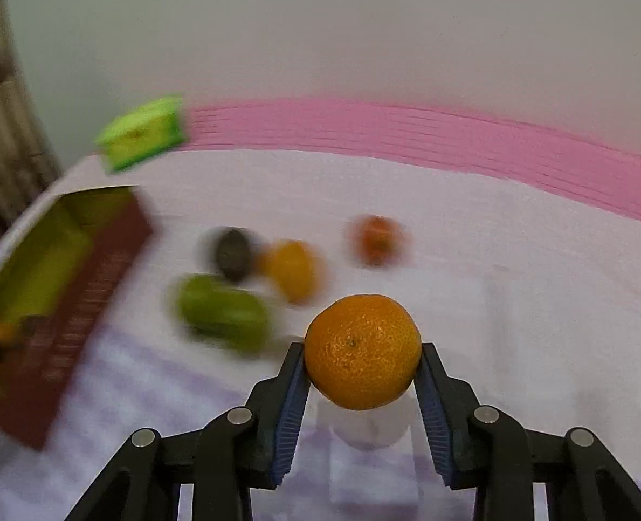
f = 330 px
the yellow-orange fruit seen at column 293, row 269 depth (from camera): 20 cm
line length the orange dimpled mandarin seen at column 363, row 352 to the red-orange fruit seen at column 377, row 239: 12 cm
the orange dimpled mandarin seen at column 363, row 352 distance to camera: 10 cm
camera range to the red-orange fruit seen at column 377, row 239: 21 cm
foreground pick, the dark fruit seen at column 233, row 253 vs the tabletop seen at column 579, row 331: the tabletop
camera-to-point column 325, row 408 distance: 16 cm
